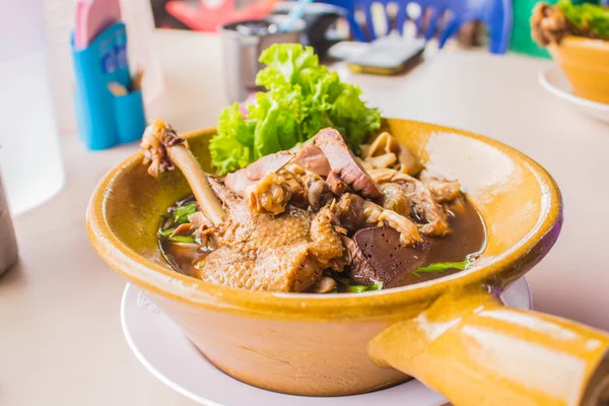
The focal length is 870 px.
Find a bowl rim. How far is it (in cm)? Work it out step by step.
Location: (322, 301)
Edge pixels: (111, 265), (553, 241)
Size in pixels = √((553 - 111)² + (265 - 241)²) = 443 px
Physical size ≈ 15.9 cm
Depth = focal length × physical size / size in pixels = 870 × 15.9 / 443 = 31.2 cm
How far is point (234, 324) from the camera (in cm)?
31.2
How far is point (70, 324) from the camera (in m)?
0.398
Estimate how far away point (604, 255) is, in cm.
43.9
